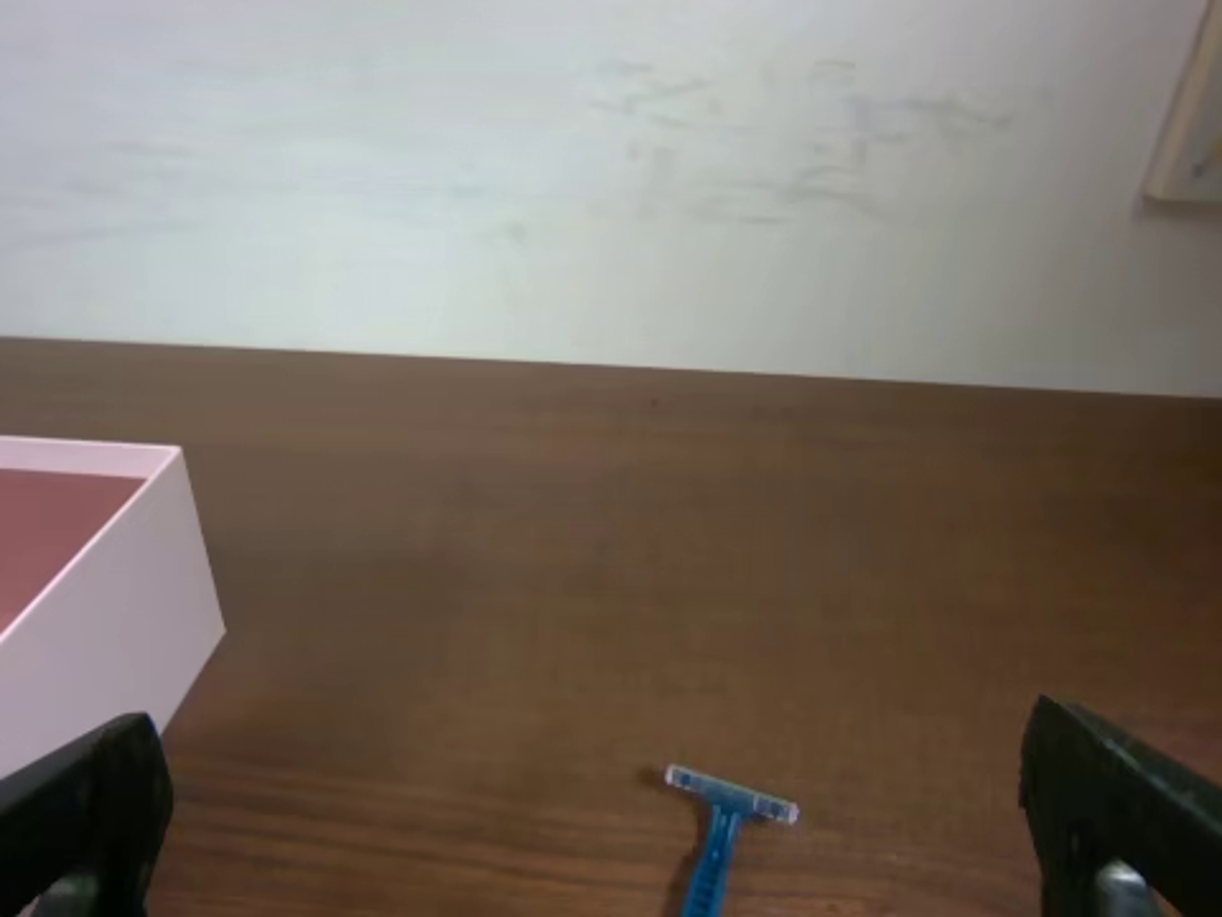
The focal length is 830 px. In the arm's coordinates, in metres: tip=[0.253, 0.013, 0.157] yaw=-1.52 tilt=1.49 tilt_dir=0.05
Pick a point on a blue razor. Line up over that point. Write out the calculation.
Blue razor: at (719, 829)
Spot straight below the gripper: below the picture
Gap right in the picture: about 0.057 m
Gap up in the picture: about 0.116 m
Picture right, in the arm's axes = (cos(yaw), sin(yaw)) = (cos(-1.52), sin(-1.52)) = (0.051, -0.999)
Picture up, in the arm's axes = (-sin(yaw), cos(yaw)) = (0.999, 0.051)
Move = gap right * picture right + gap up * picture up = 0.057 * (0.051, -0.999) + 0.116 * (0.999, 0.051) = (0.119, -0.051) m
New position = tip + move = (0.253, 0.013) + (0.119, -0.051) = (0.372, -0.038) m
Distance to move = sqrt(0.119^2 + (-0.051)^2) = 0.129 m
Lined up before moving (within 0.02 m)? 0.129 >= 0.02, so no
